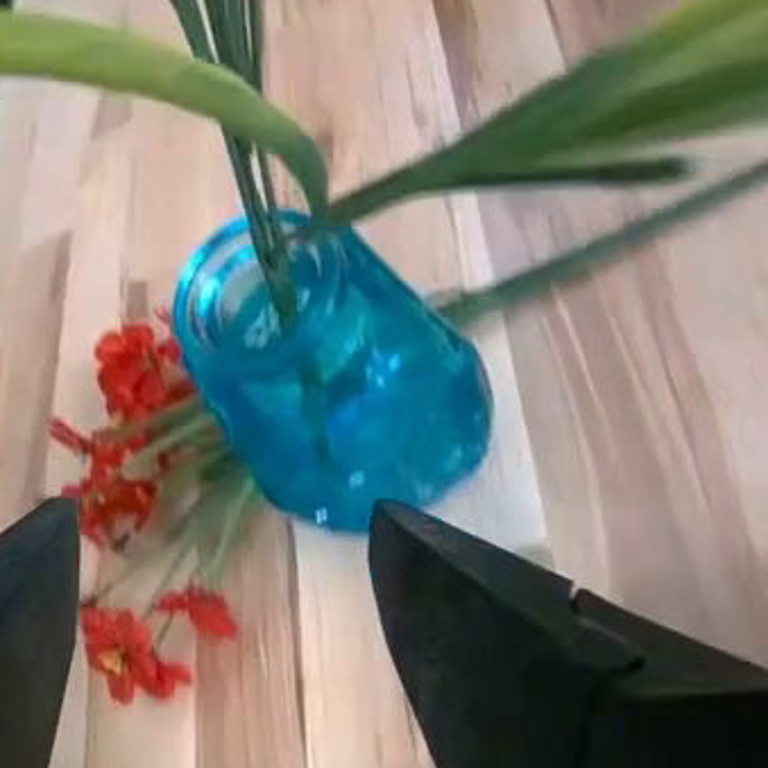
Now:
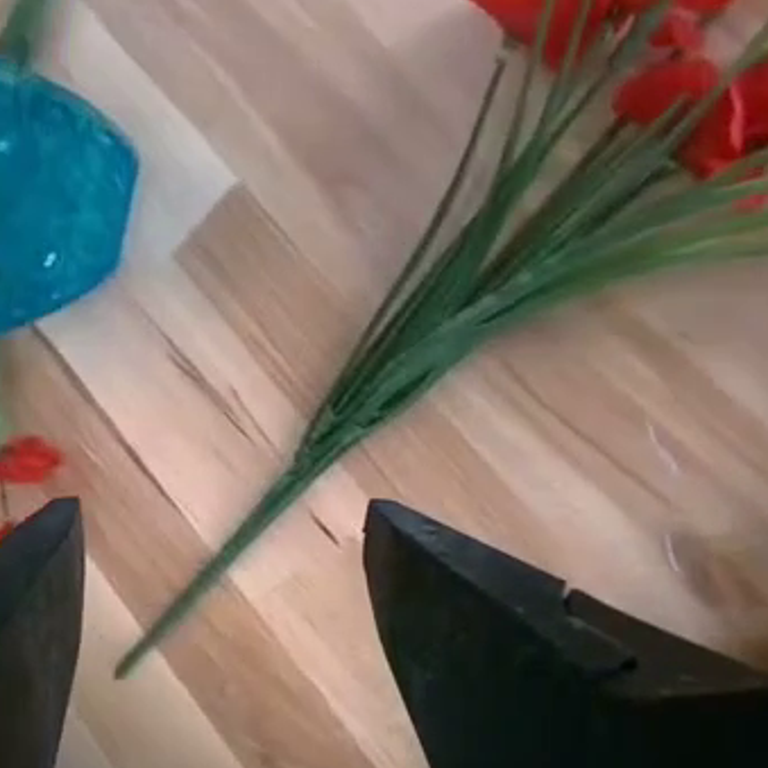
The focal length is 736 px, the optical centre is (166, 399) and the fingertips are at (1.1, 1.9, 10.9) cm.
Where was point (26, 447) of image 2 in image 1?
[213, 603]
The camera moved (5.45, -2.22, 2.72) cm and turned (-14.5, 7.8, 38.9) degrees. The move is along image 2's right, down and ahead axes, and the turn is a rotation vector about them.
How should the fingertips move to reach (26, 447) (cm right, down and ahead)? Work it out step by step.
Same point in image 1: (213, 603)
Lens distortion: small
With the camera's turn undone = (213, 603) rotated by (14.5, -7.8, -38.9) degrees = (173, 385)
Disparity in x = 173 - 26 = 147 px
Pixels from centre = 173 - 166 = 7 px
Depth = (focal length · move right - pixels from centre · move ahead) / disparity = (736 · 5.45 - 7 · 2.72) / 147 = (4011.2 - 19.04) / 147 = 3992.16 / 147 = 27.2 cm
Right of the camera = (x - centre x) · depth / focal length = (26 - 166) · 27.2 / 736 = -5.2 cm
Down from the camera = (y - centre y) · depth / focal length = (447 - 399) · 27.2 / 736 = 1.8 cm
From the fingertips = (right, down, depth) - fingertips = (-5.2, 1.8, 27.2) - (1.1, 1.9, 10.9) = (-6.3, -0.1, 16.3) cm
Between the fingers? no
